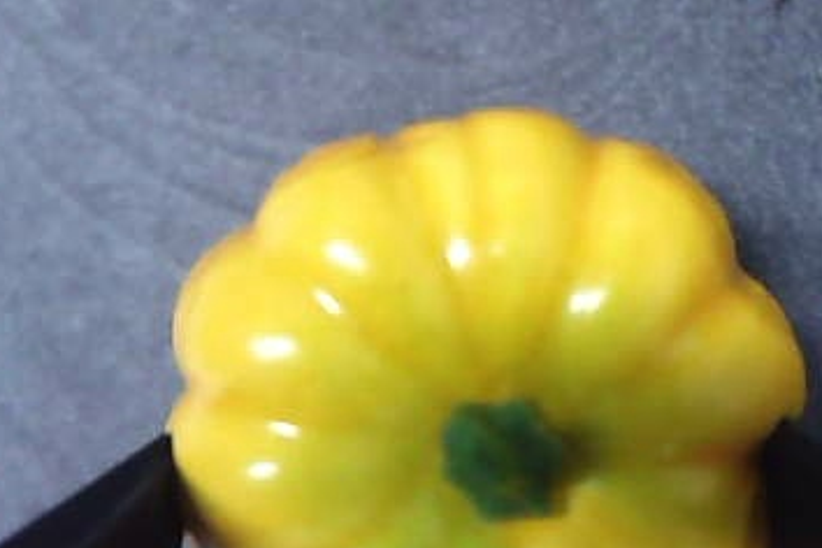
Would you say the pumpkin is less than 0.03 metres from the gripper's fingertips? yes
